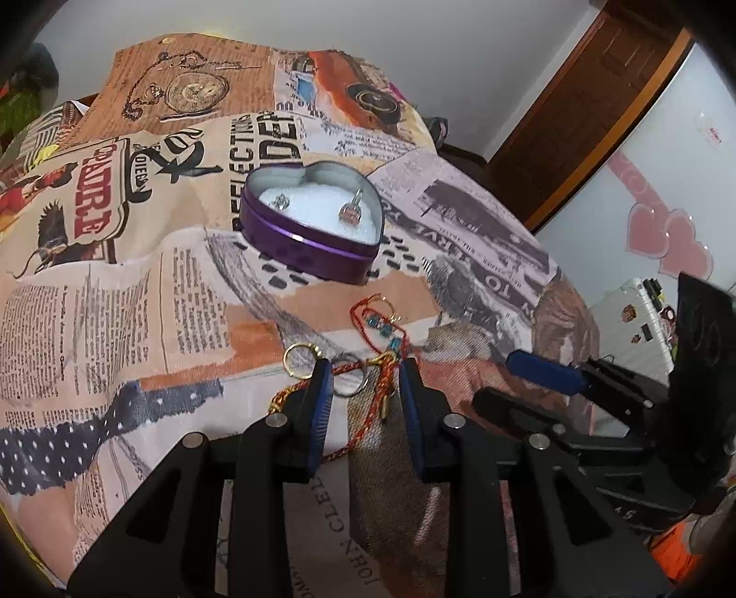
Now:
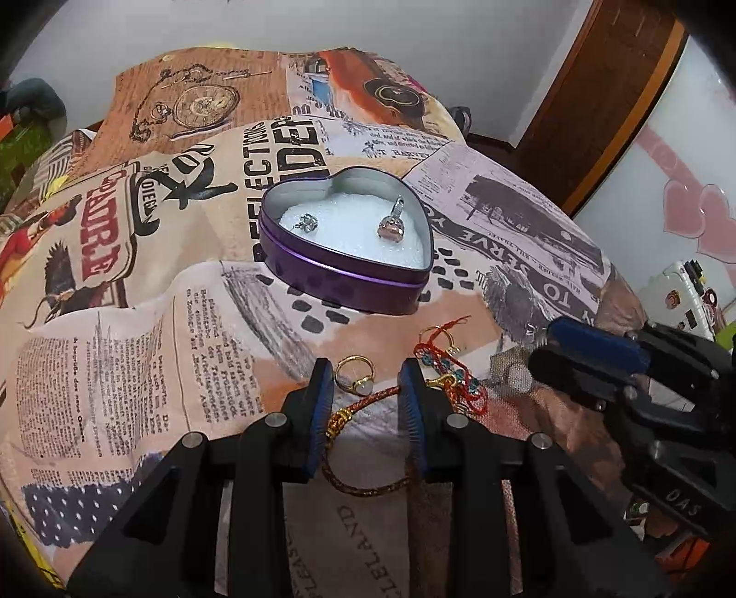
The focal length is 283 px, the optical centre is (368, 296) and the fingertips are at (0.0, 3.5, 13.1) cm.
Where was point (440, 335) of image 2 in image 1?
[385, 304]
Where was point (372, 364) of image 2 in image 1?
[325, 317]
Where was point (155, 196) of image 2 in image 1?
[146, 171]
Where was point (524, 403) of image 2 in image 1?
[458, 368]
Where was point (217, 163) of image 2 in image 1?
[206, 147]
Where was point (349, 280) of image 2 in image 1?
[311, 249]
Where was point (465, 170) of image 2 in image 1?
[427, 174]
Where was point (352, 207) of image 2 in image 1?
[320, 194]
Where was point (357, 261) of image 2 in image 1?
[319, 234]
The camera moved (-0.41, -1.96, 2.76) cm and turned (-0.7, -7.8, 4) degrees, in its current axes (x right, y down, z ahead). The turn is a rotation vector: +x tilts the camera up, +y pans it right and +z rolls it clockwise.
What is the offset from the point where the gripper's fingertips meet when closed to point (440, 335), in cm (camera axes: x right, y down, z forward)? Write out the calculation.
In image 1: (385, 304)
Lens distortion: small
Corrected for the turn = (385, 304) rotated by (0.7, 7.8, -4) degrees = (425, 298)
Parallax in y = 298 - 335 = -37 px
Pixels from centre = 298 - 296 = 2 px
Depth = (focal length * move down - pixels from centre * move ahead) / parallax = (283 * (-1.96) - 2 * 2.76) / (-37) = (-554.68 - 5.52) / (-37) = -560.2 / (-37) = 15.1 cm
Right of the camera = (x - centre x) * depth / focal length = (440 - 368) * 15.1 / 283 = 3.8 cm
Down from the camera = (y - centre y) * depth / focal length = (335 - 296) * 15.1 / 283 = 2.1 cm
Offset = (right, down, depth) - fingertips = (3.8, 2.1, 15.1) - (0.0, 3.5, 13.1) = (3.8, -1.4, 2.0) cm
If I closed now, would that point be between the fingertips? no
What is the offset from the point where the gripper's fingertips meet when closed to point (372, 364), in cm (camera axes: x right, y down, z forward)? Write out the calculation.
In image 1: (325, 317)
Lens distortion: small
Corrected for the turn = (325, 317) rotated by (0.7, 7.8, -4) degrees = (365, 315)
Parallax in y = 315 - 364 = -49 px
Pixels from centre = 315 - 296 = 19 px
Depth = (focal length * move down - pixels from centre * move ahead) / parallax = (283 * (-1.96) - 19 * 2.76) / (-49) = (-554.68 - 52.44) / (-49) = -607.12 / (-49) = 12.4 cm
Right of the camera = (x - centre x) * depth / focal length = (372 - 368) * 12.4 / 283 = 0.2 cm
Down from the camera = (y - centre y) * depth / focal length = (364 - 296) * 12.4 / 283 = 3.0 cm
Offset = (right, down, depth) - fingertips = (0.2, 3.0, 12.4) - (0.0, 3.5, 13.1) = (0.2, -0.5, -0.7) cm
If I closed now, would that point be between the fingertips? yes
